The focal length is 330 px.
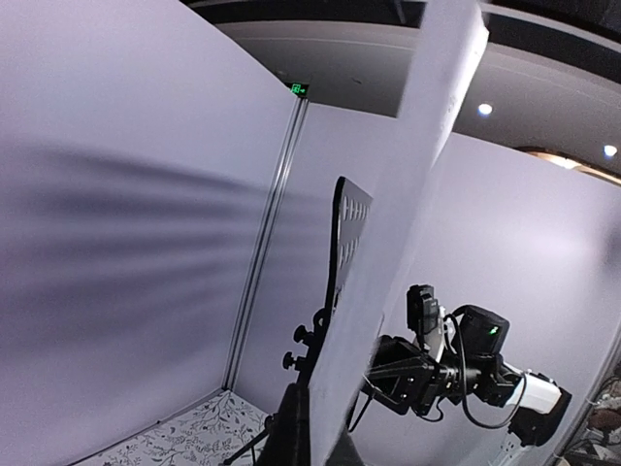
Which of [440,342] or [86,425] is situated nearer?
[440,342]

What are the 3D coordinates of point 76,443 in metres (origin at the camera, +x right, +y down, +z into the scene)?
(-0.490, 0.454, 0.478)

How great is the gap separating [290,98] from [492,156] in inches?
22.24

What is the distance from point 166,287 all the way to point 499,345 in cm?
63.1

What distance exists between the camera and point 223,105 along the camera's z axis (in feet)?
2.17

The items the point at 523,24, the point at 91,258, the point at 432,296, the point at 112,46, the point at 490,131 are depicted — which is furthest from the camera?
the point at 490,131

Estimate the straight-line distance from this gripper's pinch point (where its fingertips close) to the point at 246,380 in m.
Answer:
1.01

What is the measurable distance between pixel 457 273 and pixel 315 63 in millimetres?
2913

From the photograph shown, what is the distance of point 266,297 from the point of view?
96.4cm

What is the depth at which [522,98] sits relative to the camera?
7.379 feet

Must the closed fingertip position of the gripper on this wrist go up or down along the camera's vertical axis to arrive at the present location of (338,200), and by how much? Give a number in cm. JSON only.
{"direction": "up", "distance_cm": 7.4}

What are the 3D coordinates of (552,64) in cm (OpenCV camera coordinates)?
(172.6, -115.4, 168.8)

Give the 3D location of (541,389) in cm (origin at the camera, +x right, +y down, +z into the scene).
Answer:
(39.8, 27.4, 41.8)

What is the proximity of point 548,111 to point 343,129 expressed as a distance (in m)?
2.50

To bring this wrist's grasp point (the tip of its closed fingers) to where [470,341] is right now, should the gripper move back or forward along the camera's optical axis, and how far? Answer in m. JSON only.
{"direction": "forward", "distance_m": 0.273}

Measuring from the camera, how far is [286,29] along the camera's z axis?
2.60 metres

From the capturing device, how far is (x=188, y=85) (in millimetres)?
557

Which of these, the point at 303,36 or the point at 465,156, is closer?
the point at 465,156

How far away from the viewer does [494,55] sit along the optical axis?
192.6 cm

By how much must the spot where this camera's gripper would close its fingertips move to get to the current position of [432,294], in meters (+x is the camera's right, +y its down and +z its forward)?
(0.140, 0.022, 0.255)

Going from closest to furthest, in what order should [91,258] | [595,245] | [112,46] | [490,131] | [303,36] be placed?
[112,46]
[91,258]
[595,245]
[303,36]
[490,131]

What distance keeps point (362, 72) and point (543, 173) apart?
2651 mm

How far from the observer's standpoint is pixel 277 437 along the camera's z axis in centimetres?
6.4

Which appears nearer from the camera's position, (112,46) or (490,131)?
(112,46)

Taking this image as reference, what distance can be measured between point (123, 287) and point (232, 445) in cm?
51.2

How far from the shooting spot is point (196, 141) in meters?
0.63

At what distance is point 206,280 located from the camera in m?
0.78
